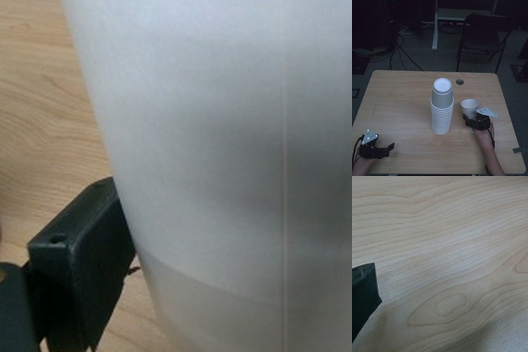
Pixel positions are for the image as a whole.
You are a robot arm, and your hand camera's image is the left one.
Input: How far back from the lens is pixel (84, 122) (metres)?
Output: Pixel (84, 122) sits about 0.214m away.
Input: How much distance separates the camera from pixel (62, 283) (metres)?
Output: It's 0.069m away.
Input: What is the range offset of pixel (12, 75) behind pixel (40, 294) (metres)?
Output: About 0.197m further away.
Input: What's the distance from my viewpoint to pixel (117, 89) (metres)?
Output: Approximately 0.057m.
Input: Give the 3D distance separating pixel (117, 89) and pixel (12, 75). Answer in metres.
Output: Somewhere around 0.240m.
Input: Let me know the depth of pixel (92, 311). Answer in metres.
Output: Approximately 0.074m.
Input: I'd like to know the distance between pixel (30, 119) and pixel (62, 283). Answer in metres.
Output: It's about 0.177m.
